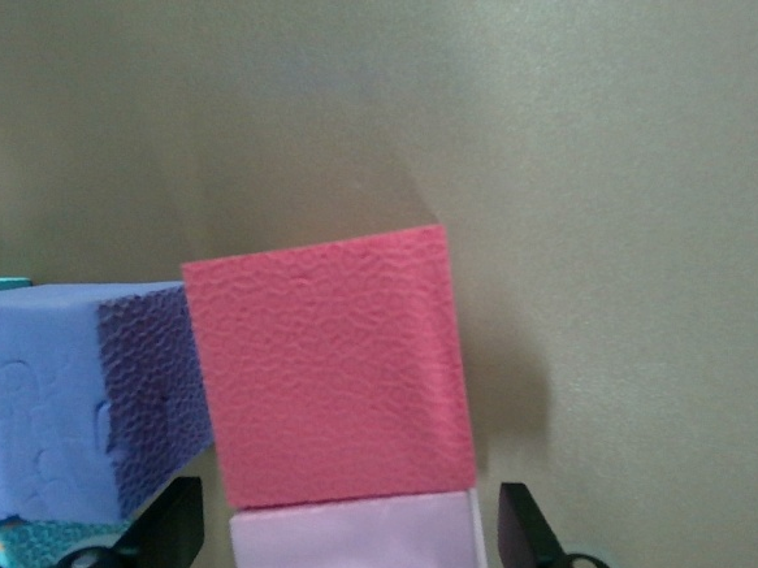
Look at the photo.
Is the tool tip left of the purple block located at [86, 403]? No.
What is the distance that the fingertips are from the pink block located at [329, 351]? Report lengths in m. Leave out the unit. 0.077
